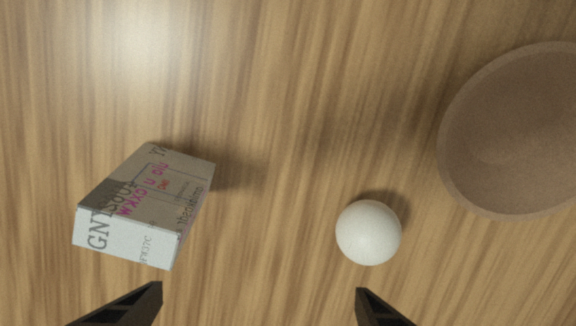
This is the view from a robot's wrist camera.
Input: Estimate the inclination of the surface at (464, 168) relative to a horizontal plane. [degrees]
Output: 50
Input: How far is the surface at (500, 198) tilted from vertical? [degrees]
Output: 37
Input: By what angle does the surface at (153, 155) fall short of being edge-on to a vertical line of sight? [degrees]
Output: 0
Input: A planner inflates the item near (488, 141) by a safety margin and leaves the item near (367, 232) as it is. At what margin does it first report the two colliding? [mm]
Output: 30
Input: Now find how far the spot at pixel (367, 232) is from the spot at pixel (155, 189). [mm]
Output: 106
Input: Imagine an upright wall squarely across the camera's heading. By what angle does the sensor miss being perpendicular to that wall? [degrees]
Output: 23
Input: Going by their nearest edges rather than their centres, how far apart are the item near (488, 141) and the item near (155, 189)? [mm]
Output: 114
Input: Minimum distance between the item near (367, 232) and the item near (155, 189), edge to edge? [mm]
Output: 74
